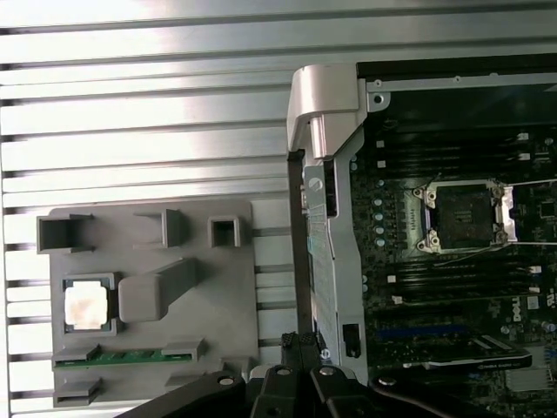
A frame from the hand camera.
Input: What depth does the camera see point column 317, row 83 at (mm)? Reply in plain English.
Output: Seen from the camera, point column 317, row 83 lies at a depth of 209 mm.
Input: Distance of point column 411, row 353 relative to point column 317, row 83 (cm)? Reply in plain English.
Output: The straight-line distance between point column 317, row 83 and point column 411, row 353 is 24.3 cm.
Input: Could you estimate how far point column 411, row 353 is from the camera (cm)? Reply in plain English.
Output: Point column 411, row 353 lies at roughly 30.4 cm from the camera.
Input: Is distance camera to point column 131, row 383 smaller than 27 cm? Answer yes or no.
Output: no
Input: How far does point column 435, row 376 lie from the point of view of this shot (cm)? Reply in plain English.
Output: Point column 435, row 376 has a depth from the camera of 35.1 cm.
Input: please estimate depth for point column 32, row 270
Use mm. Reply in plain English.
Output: The range from the camera to point column 32, row 270 is 374 mm.
